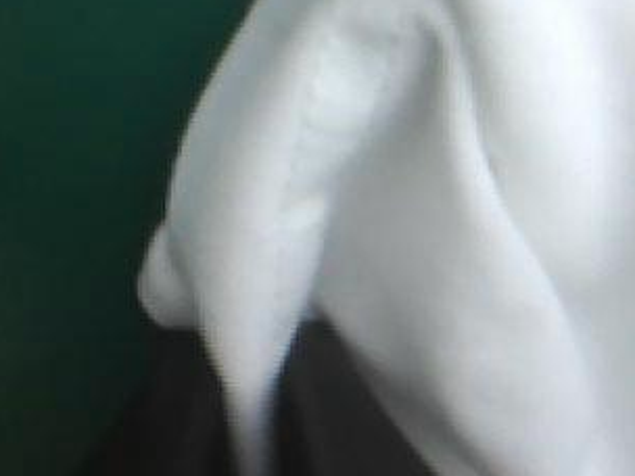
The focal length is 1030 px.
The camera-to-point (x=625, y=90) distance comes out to 11 centimeters.
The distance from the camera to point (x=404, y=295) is 11 centimeters.
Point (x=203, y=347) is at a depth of 11 centimeters.
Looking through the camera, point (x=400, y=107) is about 11 centimeters away.
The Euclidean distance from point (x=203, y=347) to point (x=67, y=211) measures 2 centimeters.
